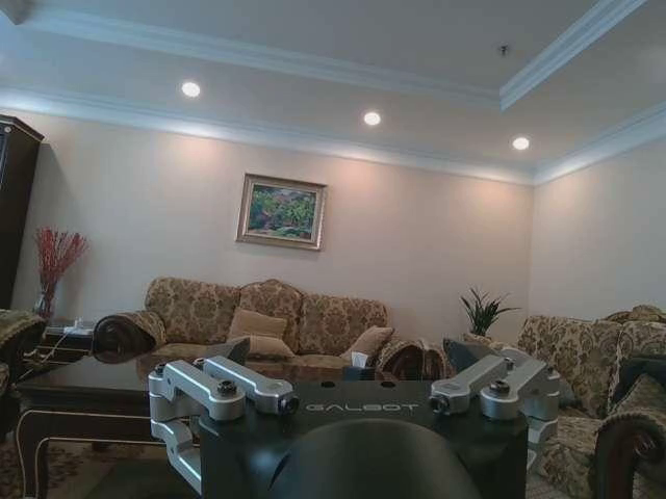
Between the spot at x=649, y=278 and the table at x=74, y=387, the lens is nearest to the table at x=74, y=387.
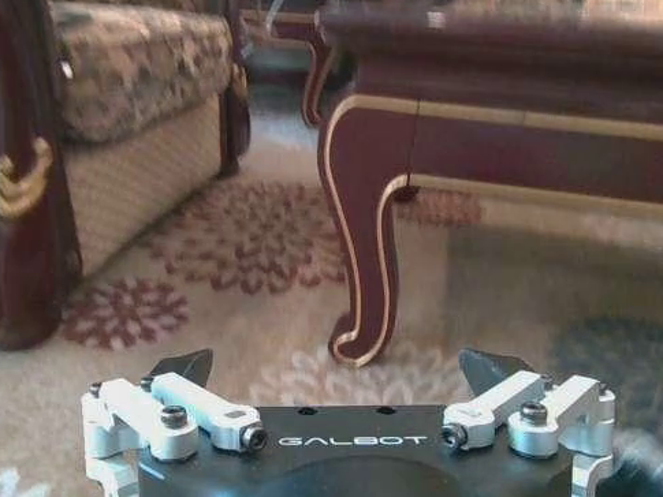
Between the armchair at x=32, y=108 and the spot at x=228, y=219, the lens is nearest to the armchair at x=32, y=108.
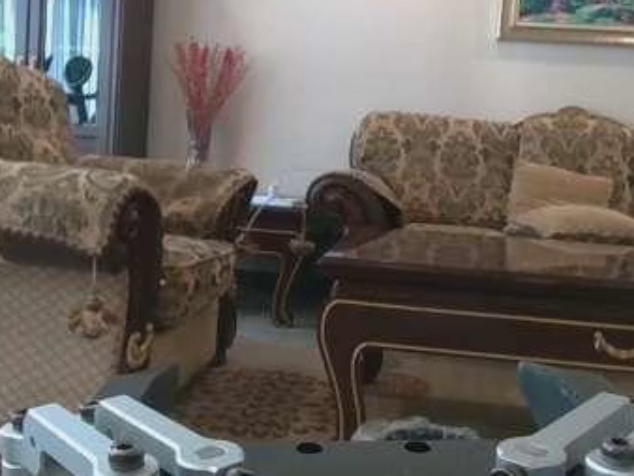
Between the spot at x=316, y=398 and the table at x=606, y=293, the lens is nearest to the table at x=606, y=293.
